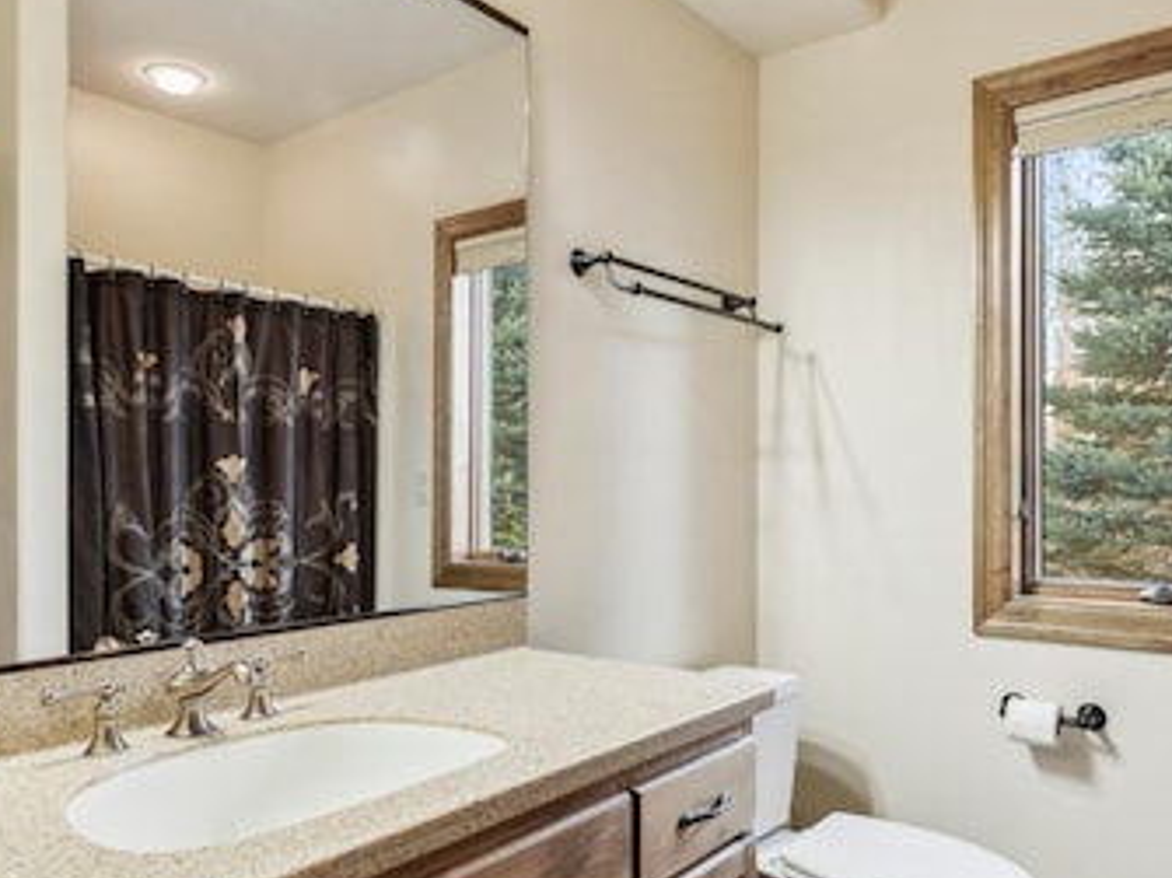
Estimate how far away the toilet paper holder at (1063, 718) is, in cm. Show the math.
Opposite edges: (997, 705), (1108, 720)
Actual span: about 23.7 cm
Span in pixels = sqrt((1108 - 997)^2 + (720 - 705)^2) = 112 px
Focal length: about 950 px
Distance = focal length * actual span / span in pixels = 950 * 23.7 / 112 = 201.0 cm
